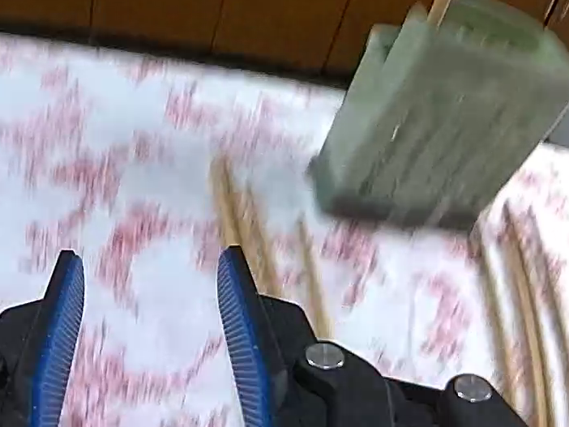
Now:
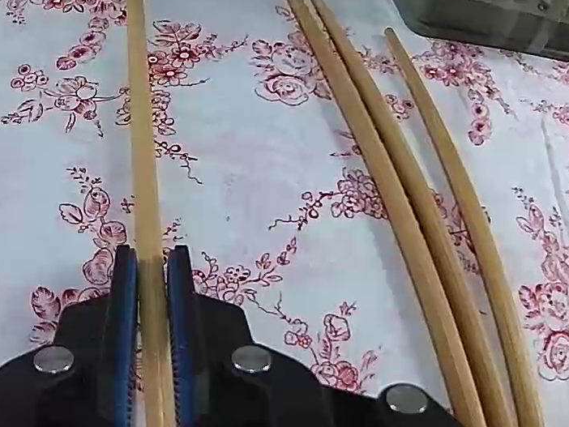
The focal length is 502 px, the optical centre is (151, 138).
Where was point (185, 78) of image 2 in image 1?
[143, 248]
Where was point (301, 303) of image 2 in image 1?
[196, 404]
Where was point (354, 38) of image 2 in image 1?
[270, 223]
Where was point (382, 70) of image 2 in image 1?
[285, 250]
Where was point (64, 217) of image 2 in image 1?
hidden
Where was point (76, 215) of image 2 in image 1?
hidden
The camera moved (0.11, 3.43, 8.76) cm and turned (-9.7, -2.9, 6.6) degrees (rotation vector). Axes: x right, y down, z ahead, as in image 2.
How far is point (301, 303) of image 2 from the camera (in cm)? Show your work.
In image 1: (196, 404)
Lens distortion: too large to triangulate
Estimated depth ≈ 12.5 cm
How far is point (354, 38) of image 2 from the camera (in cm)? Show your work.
In image 1: (270, 223)
Lens distortion: too large to triangulate
Estimated depth ≈ 19.8 cm
